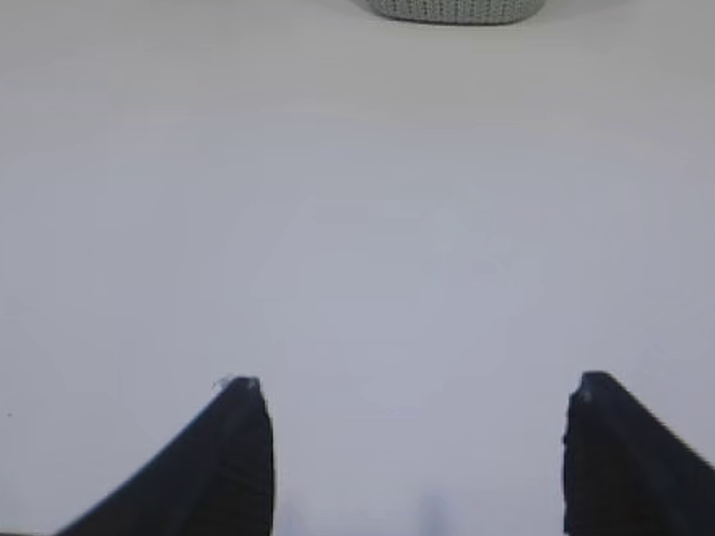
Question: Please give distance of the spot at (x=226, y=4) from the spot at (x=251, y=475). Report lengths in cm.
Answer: 48.8 centimetres

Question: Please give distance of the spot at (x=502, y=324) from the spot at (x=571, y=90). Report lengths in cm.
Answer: 17.4 centimetres

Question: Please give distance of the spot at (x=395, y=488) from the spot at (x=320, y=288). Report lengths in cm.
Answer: 10.8 centimetres

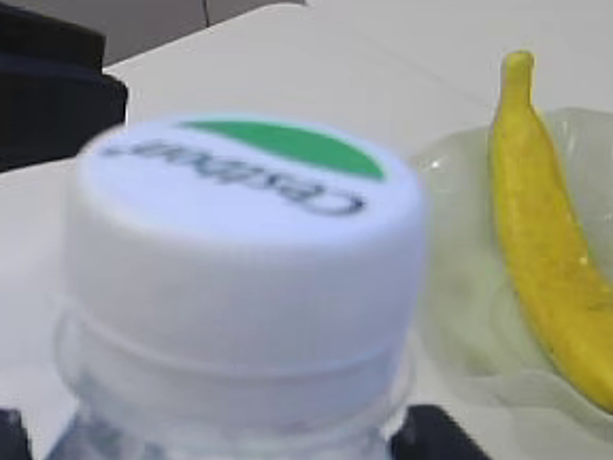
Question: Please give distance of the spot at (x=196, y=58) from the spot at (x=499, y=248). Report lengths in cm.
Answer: 34.5 centimetres

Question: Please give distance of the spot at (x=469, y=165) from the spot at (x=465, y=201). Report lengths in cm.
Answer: 2.1 centimetres

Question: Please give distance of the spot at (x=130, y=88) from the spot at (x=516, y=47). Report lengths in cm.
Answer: 28.8 centimetres

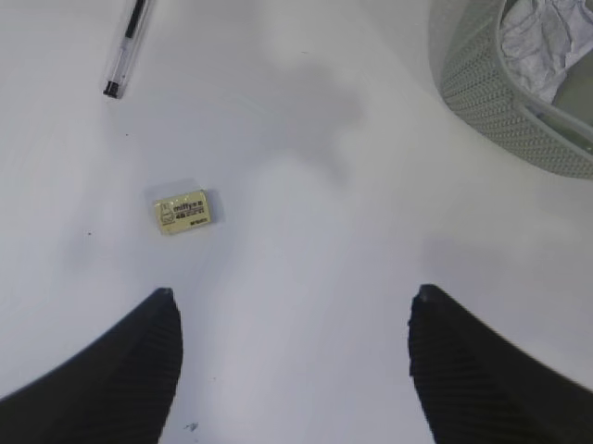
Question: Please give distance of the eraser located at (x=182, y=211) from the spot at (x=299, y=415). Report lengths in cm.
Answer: 15.6 centimetres

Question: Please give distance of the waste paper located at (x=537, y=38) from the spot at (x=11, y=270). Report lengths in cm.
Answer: 36.0 centimetres

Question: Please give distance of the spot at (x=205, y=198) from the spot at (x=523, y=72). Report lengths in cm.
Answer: 22.1 centimetres

